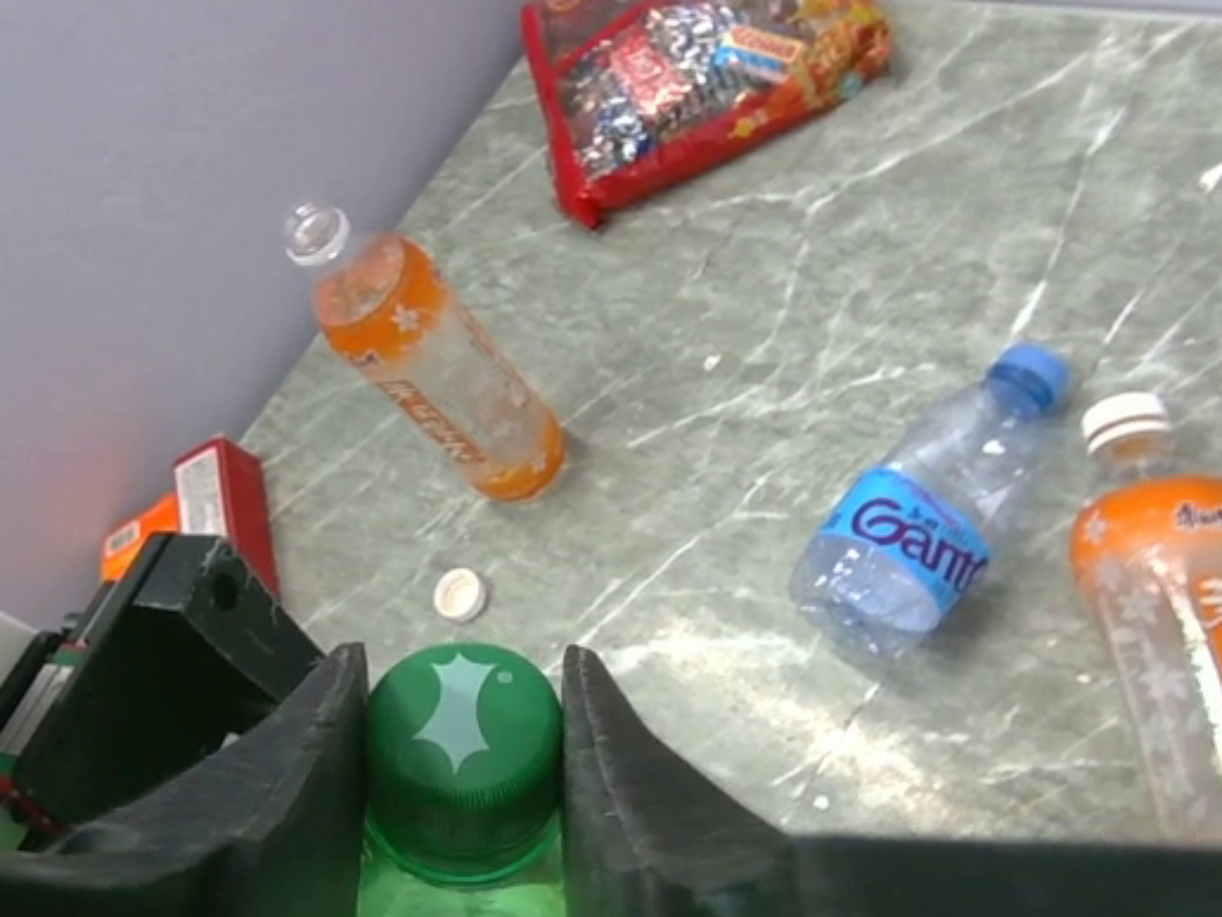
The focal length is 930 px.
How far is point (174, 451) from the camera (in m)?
0.739
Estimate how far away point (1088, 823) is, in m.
0.369
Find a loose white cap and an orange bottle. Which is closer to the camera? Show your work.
Loose white cap: pixel (462, 595), depth ≈ 56.3 cm
Orange bottle: pixel (434, 382), depth ≈ 46.9 cm
Comparison: 46.9 < 56.3
Closer: orange bottle
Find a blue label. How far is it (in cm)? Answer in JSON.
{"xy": [920, 522], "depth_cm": 38.4}
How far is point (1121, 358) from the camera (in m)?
0.433
